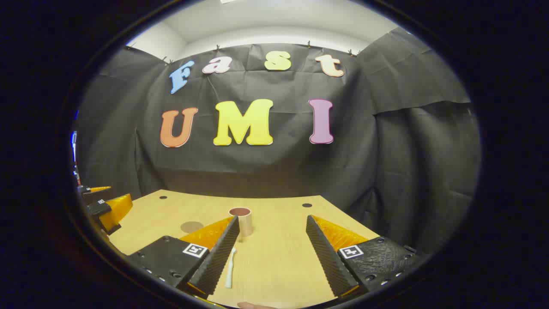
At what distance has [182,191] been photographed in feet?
2.46

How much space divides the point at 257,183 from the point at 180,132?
0.64 m

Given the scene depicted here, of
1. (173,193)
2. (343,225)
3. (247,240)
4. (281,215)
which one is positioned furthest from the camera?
(173,193)

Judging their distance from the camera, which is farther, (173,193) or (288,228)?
(173,193)

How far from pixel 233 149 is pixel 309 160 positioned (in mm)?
436

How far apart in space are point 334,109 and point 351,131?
0.597ft

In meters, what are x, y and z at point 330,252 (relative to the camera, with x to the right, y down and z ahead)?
(0.038, 0.074, 0.068)

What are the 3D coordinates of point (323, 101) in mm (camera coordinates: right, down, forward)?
(288, -390, 735)

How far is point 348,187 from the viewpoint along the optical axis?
76.8cm

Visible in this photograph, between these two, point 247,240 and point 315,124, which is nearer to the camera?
point 247,240

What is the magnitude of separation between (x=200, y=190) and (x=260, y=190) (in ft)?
1.27

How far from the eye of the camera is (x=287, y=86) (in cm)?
77.0

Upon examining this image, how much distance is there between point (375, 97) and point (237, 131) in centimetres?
93.7

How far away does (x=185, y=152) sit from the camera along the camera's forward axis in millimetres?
728

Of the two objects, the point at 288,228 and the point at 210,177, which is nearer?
the point at 288,228

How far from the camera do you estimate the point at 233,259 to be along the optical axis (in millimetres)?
267

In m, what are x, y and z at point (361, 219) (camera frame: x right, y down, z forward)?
(0.624, 0.512, 0.768)

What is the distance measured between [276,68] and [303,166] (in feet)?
2.57

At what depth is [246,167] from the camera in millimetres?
753

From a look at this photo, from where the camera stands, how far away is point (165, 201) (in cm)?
55.5

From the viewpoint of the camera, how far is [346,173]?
769mm

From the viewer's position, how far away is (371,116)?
2.320 ft

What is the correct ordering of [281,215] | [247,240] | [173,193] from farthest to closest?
[173,193] → [281,215] → [247,240]
